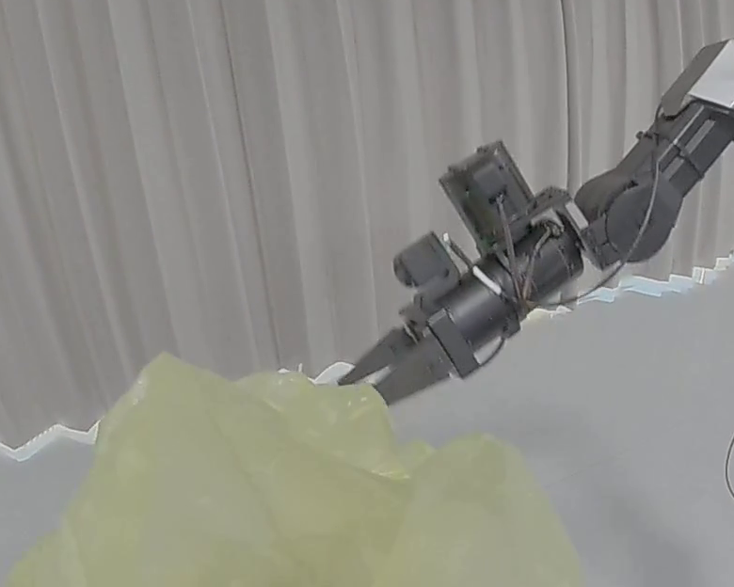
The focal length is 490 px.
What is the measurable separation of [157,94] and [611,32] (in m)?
1.540

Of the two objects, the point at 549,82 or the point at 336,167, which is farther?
the point at 549,82

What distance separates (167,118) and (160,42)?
0.202m

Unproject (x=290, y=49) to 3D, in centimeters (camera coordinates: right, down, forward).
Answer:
(-18.3, -66.6, 124.5)

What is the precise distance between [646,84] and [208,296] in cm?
174.4

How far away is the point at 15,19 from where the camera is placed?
3.057 ft

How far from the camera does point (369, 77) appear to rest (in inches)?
53.87

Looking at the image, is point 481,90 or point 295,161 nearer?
point 295,161

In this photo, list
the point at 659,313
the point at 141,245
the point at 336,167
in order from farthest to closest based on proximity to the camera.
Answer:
the point at 659,313 > the point at 336,167 > the point at 141,245

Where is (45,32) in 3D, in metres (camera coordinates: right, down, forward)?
(-0.758, -0.677, 0.955)

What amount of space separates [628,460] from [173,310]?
128.7 cm

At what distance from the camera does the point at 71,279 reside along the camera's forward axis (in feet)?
3.911

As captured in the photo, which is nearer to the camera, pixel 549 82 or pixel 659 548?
pixel 659 548

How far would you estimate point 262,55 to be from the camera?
3.998 feet

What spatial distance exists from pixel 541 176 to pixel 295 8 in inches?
39.63

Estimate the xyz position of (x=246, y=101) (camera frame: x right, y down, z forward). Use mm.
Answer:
(-310, -530, 1257)

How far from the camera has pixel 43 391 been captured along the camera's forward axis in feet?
4.088

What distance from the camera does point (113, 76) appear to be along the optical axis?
3.522 ft

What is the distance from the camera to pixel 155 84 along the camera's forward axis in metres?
1.134

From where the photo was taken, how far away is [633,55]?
1635 millimetres

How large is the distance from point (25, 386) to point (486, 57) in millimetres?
1789

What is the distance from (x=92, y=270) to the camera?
46.62 inches

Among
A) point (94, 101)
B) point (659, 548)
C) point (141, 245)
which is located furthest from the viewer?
point (141, 245)
